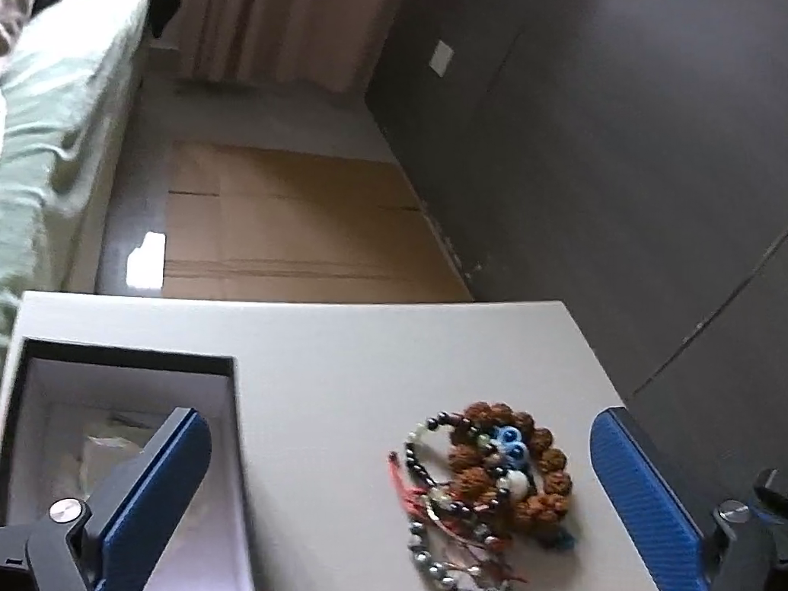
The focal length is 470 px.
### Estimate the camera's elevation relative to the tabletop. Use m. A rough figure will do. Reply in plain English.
It's 0.23 m up.

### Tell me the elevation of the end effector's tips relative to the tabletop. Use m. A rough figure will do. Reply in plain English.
The tips are 0.13 m up.

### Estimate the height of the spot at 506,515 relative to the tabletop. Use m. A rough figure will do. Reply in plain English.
Its height is 0.02 m.

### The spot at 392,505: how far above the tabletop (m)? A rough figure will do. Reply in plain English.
It's 0.00 m up.

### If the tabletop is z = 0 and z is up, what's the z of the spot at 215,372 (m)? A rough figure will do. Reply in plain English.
Its height is 0.05 m.

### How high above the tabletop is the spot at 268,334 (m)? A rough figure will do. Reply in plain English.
Its height is 0.00 m.

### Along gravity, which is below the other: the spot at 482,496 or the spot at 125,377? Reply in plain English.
It's the spot at 482,496.

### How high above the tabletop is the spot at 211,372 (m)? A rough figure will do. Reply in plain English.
It's 0.05 m up.

